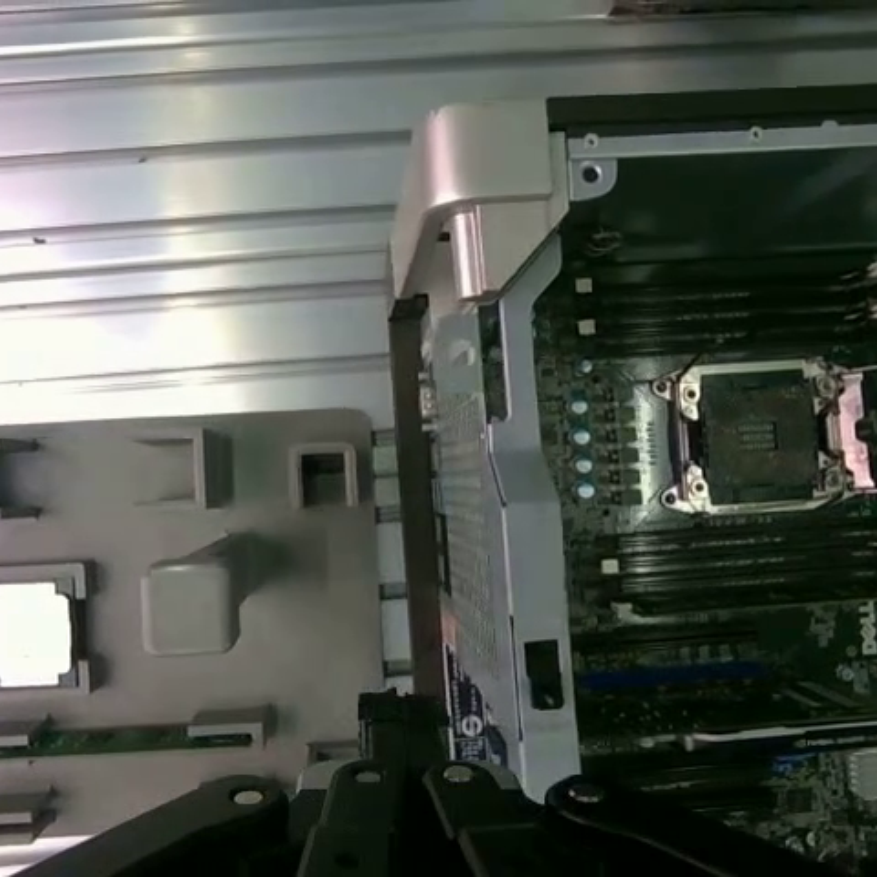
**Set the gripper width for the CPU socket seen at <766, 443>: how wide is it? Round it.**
Probably around 9 cm.

